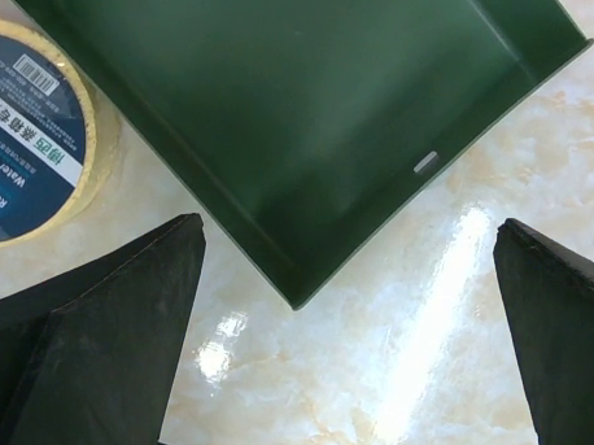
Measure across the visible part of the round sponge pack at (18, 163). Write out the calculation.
Actual size ≈ 9.7 cm
Endpoints: (18, 25), (18, 241)
Apparent size = 241 − 25 = 216 px
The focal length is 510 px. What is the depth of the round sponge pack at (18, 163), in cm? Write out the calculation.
Depth = focal length × actual size ÷ apparent size = 510 × 9.7 ÷ 216 = 22.9 cm
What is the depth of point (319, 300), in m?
0.287
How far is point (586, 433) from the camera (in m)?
0.091
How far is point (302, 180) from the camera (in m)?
0.280
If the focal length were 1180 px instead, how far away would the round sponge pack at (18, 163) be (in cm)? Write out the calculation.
Depth = focal length × actual size ÷ apparent size = 1180 × 9.7 ÷ 216 = 53.0 cm
